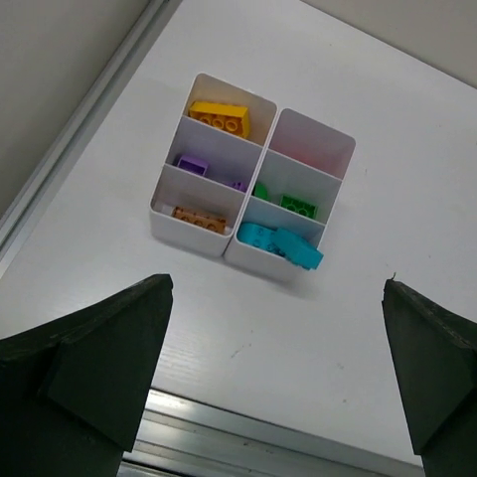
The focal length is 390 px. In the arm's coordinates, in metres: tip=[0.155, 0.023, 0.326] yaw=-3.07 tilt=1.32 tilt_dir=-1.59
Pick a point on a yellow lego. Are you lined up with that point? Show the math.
Yellow lego: pixel (228, 118)
Where the gripper would land if lowered vertically: (195, 370)
Error right in the picture ≈ -0.002 m
Error up in the picture ≈ 0.258 m
Picture right, in the arm's axes = (cos(yaw), sin(yaw)) = (cos(-3.07), sin(-3.07)) = (-0.997, -0.072)
Picture up, in the arm's axes = (-sin(yaw), cos(yaw)) = (0.072, -0.997)
Move = error right · picture right + error up · picture up = -0.002 · (-0.997, -0.072) + 0.258 · (0.072, -0.997) = (0.021, -0.257) m
New position = tip + move = (0.155, 0.023) + (0.021, -0.257) = (0.176, -0.234) m
Distance to move = √(0.021² + (-0.257)²) = 0.258 m
Lined up (within 0.02 m)? 0.258 ≥ 0.02, so no
